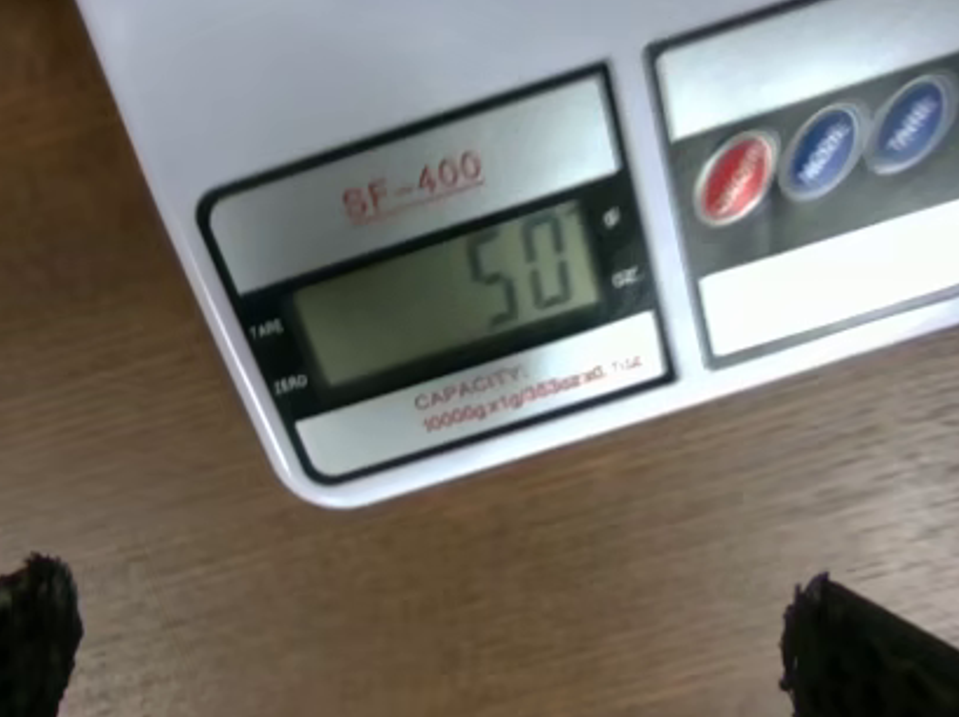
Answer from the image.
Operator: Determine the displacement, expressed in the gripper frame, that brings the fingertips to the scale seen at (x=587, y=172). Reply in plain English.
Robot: The arm brings its fingertips to the scale by translating the gripper 0.9 in right, 1.7 in up and 2.0 in forward.
